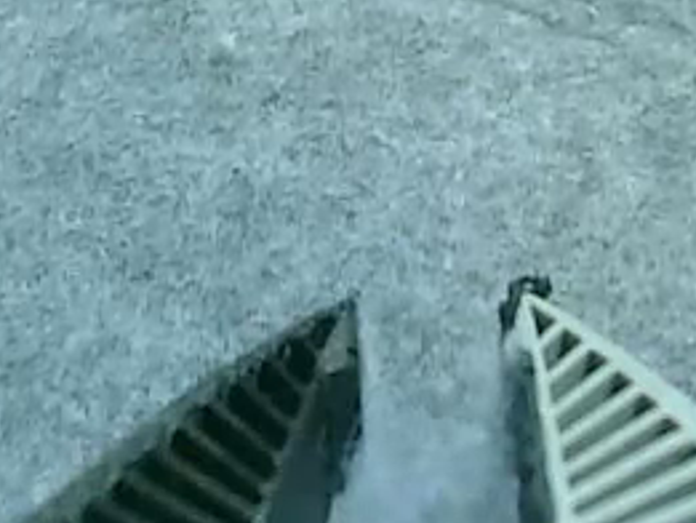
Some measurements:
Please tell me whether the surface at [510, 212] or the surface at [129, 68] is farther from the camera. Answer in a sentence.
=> The surface at [129, 68] is the more distant one.
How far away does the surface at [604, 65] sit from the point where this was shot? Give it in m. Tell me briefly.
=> Looks like 0.212 m.
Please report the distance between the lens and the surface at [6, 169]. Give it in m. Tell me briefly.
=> Roughly 0.234 m.
